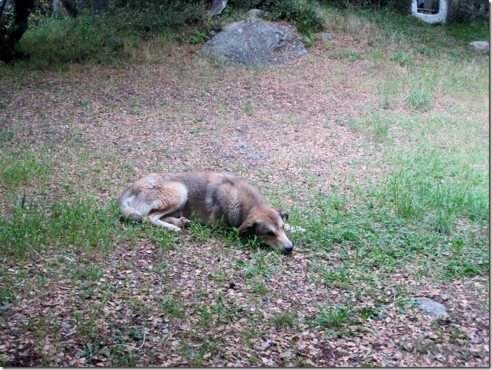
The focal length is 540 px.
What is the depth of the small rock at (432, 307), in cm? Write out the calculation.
Edges: (416, 301), (447, 314)
Real size ≈ 33.1 cm
Size in the image = sqrt((447 - 416)^2 + (314 - 301)^2) = 34 px
Distance = focal length * real size / size in the image = 540 * 33.1 / 34 = 525.7 cm
